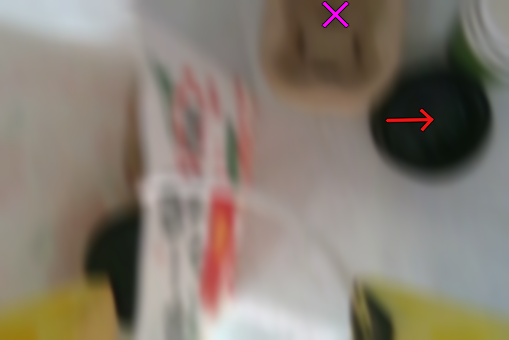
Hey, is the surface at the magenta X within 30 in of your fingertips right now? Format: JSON {"result": true}
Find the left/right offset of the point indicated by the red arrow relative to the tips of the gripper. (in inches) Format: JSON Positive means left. {"left_in": -6.7}
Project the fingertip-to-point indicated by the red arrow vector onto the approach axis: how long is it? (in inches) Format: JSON {"result_in": 10.1}
